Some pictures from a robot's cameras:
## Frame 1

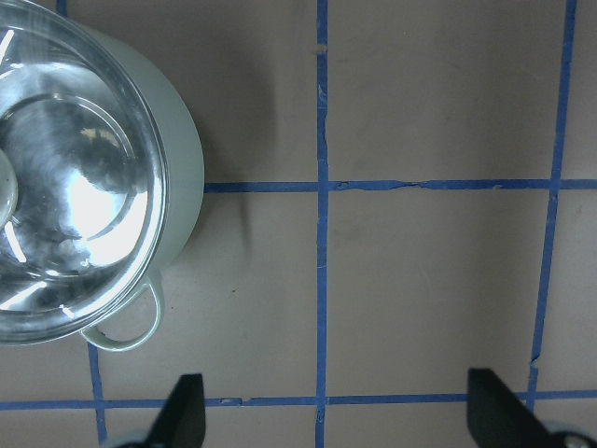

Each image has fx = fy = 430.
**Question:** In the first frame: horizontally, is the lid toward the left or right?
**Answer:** Left

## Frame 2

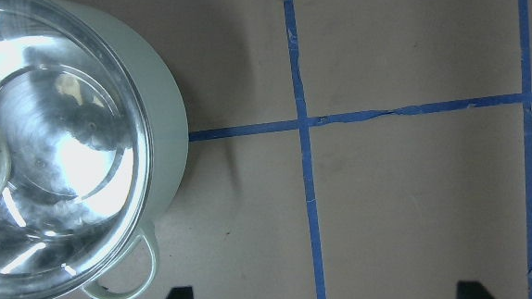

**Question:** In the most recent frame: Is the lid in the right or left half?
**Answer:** Left

